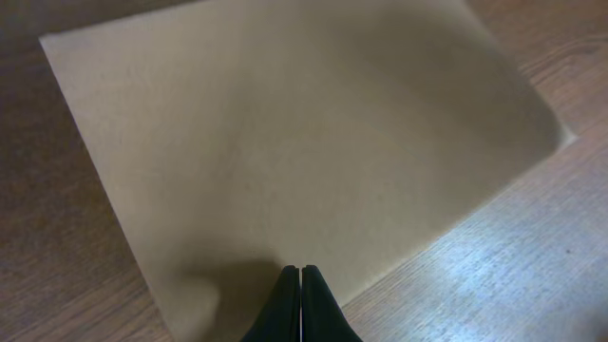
estimated depth of the point at (278, 39): 14.3 cm
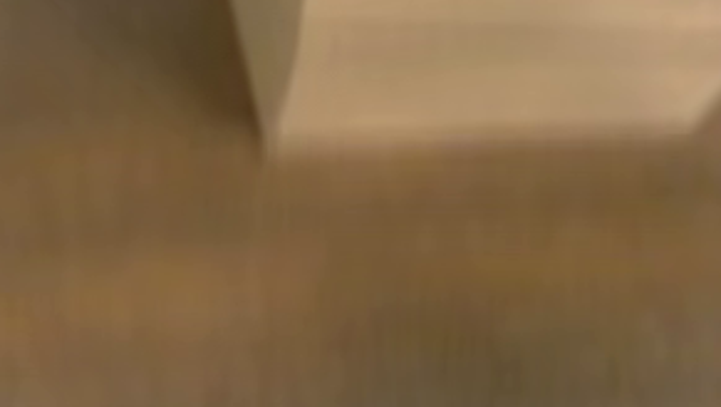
estimated depth of the point at (561, 137): 33.7 cm
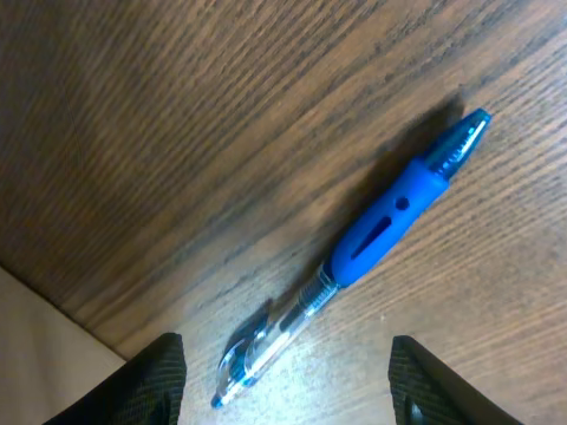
estimated depth of the point at (461, 387): 6.6 cm
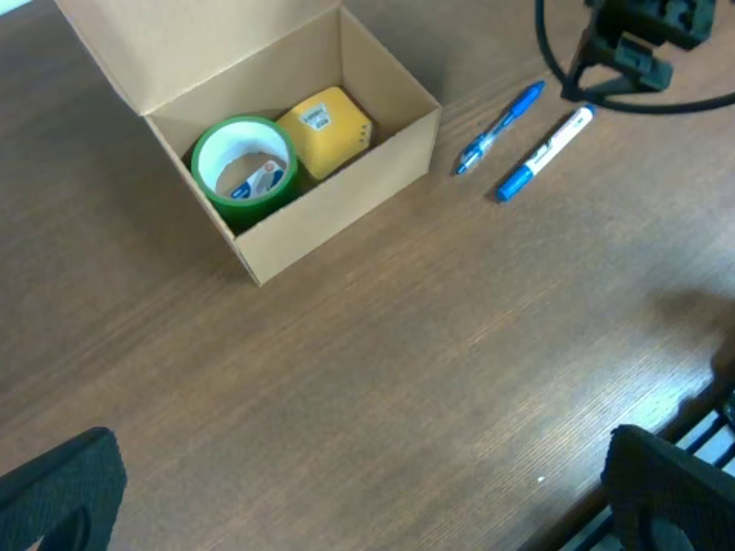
estimated depth of the point at (182, 479): 38.8 cm
